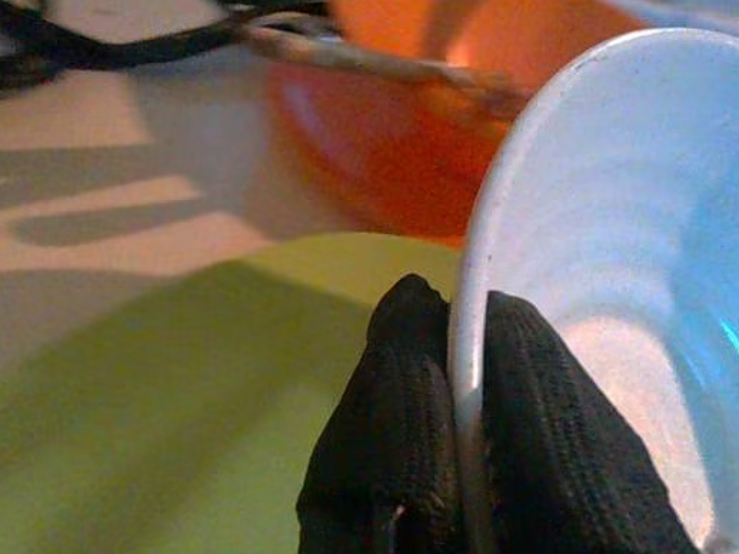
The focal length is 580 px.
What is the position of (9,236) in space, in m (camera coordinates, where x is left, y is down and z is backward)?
(0.120, -0.014, -0.200)

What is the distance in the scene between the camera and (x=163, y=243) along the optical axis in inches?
8.22

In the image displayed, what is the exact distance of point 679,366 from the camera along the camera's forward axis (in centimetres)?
15.0

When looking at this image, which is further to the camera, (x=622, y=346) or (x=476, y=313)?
(x=622, y=346)

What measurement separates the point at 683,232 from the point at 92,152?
0.216m

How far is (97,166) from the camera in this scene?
23.1 centimetres

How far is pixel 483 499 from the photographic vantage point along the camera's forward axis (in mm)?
64

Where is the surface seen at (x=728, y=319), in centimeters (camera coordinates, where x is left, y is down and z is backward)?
(-9.8, 1.2, -15.2)

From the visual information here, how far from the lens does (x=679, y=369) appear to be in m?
0.150

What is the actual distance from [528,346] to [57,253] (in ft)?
0.585

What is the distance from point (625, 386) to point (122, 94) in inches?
9.37

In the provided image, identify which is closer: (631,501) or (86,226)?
(631,501)

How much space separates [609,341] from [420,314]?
86 mm

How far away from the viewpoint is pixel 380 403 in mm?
65

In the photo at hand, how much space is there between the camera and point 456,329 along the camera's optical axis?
72 millimetres

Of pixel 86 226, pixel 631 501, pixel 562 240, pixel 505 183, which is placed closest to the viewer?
pixel 631 501

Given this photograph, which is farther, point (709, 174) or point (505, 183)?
point (709, 174)

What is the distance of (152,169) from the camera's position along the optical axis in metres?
0.234

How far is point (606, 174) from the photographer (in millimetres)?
132

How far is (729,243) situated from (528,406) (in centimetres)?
12.0

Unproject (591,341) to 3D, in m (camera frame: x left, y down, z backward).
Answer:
(-0.055, 0.016, -0.141)

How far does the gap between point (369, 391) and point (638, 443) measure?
1.19 inches

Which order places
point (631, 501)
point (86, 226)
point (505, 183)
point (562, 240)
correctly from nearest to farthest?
point (631, 501) → point (505, 183) → point (562, 240) → point (86, 226)
